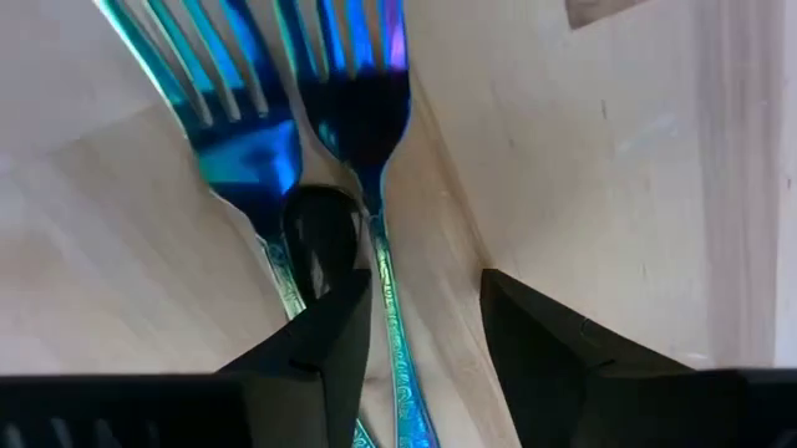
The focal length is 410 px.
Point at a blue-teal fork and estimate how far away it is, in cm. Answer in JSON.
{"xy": [226, 98], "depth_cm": 8.5}
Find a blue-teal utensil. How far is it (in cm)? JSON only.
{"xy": [355, 103], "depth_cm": 8.6}
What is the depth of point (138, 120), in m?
0.089
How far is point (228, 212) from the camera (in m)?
0.100
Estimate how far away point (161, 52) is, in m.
0.082
